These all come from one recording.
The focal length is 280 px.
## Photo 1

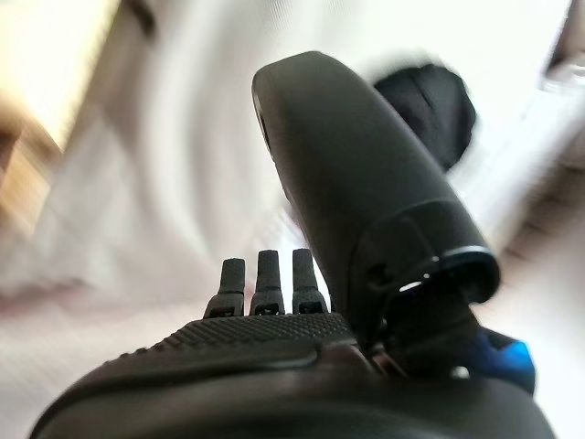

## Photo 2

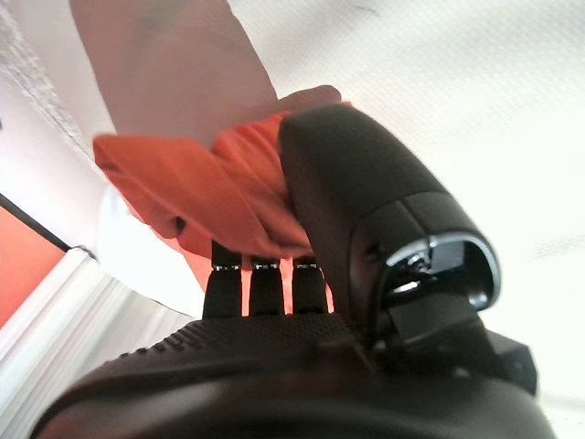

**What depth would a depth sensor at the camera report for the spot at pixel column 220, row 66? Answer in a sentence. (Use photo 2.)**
The spot at pixel column 220, row 66 appears at a camera distance of 172 mm.

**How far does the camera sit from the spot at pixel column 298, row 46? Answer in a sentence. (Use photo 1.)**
Relative to the camera, the spot at pixel column 298, row 46 sits at a depth of 297 mm.

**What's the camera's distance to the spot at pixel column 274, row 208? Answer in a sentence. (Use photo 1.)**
Seen from the camera, the spot at pixel column 274, row 208 lies at a depth of 383 mm.

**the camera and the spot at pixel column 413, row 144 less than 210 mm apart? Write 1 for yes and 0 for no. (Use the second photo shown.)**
1

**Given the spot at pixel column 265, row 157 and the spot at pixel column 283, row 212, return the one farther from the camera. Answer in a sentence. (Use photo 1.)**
Out of the spot at pixel column 265, row 157 and the spot at pixel column 283, row 212, the one further from the camera is the spot at pixel column 283, row 212.

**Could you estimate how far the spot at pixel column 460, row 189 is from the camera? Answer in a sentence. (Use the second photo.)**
The spot at pixel column 460, row 189 has a depth from the camera of 169 mm.

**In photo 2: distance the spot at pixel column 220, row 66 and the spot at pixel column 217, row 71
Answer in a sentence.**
The spot at pixel column 220, row 66 and the spot at pixel column 217, row 71 sit about 4 mm from each other.

